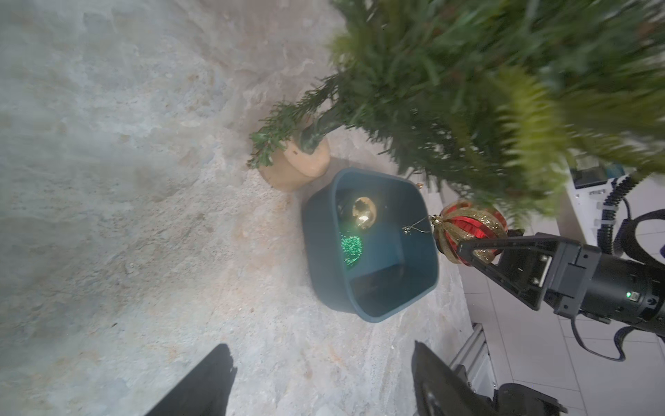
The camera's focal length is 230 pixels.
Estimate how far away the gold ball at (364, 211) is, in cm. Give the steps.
True size ≈ 3.9 cm
Opposite edges: (364, 197), (364, 229)
Size in the image = 229 - 197 = 32 px
Depth = focal length · true size / size in the image = 230 · 3.9 / 32 = 28.0 cm
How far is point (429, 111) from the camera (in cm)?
12.0
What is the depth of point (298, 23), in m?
0.360
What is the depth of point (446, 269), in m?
0.556
